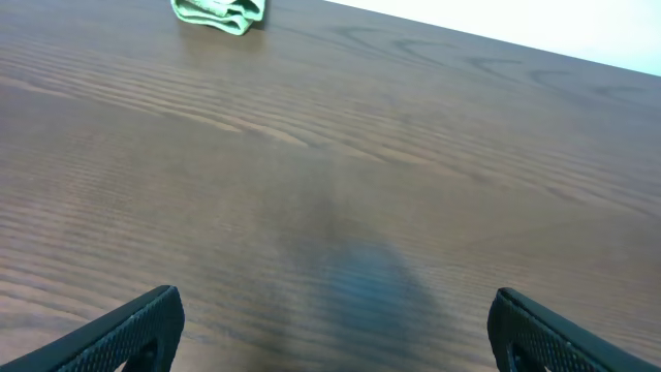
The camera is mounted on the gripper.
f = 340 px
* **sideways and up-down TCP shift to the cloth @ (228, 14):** 13.1 cm left; 8.2 cm up
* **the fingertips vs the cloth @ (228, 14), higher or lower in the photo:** lower
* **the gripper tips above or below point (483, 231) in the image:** below
